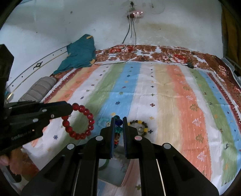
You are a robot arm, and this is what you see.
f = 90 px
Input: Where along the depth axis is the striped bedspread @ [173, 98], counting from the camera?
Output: Depth: 35.4 cm.
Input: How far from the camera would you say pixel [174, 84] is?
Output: Maybe 42.9 cm.
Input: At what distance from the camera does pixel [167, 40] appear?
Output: About 74.2 cm from the camera.
